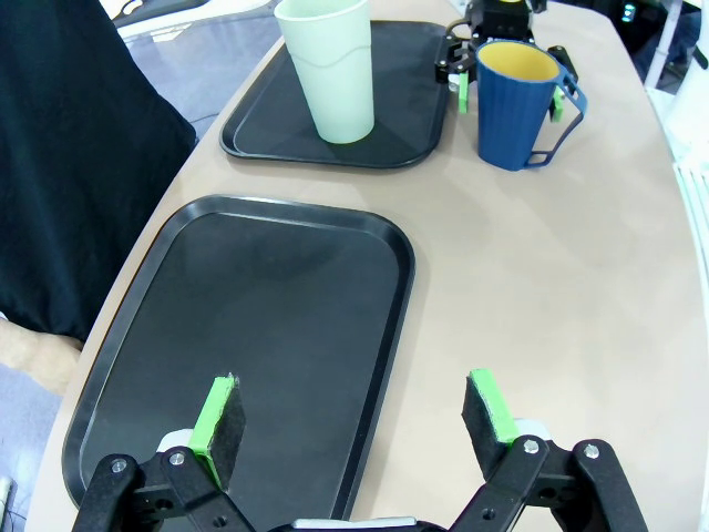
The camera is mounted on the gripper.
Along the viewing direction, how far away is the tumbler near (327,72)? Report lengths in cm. 34.3 centimetres
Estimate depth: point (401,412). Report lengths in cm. 28.3 centimetres
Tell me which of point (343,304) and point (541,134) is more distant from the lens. Point (541,134)
